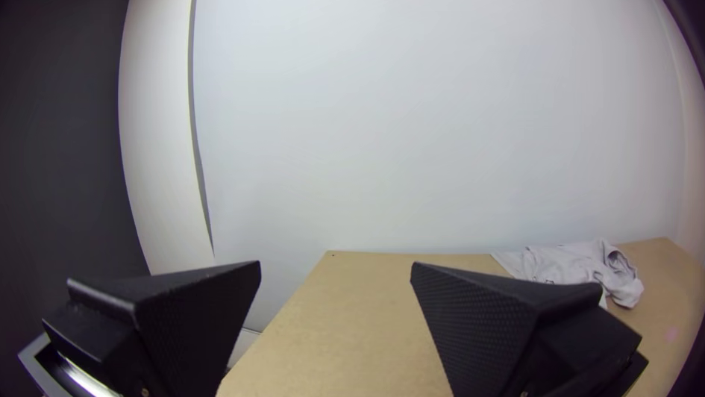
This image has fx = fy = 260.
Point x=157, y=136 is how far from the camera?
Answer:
733 millimeters
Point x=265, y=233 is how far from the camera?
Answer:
683 millimeters
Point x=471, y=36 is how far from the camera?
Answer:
458 millimeters
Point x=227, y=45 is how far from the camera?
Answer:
587 millimeters
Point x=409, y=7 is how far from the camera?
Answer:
472 millimeters
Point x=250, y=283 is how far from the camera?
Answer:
92 millimeters
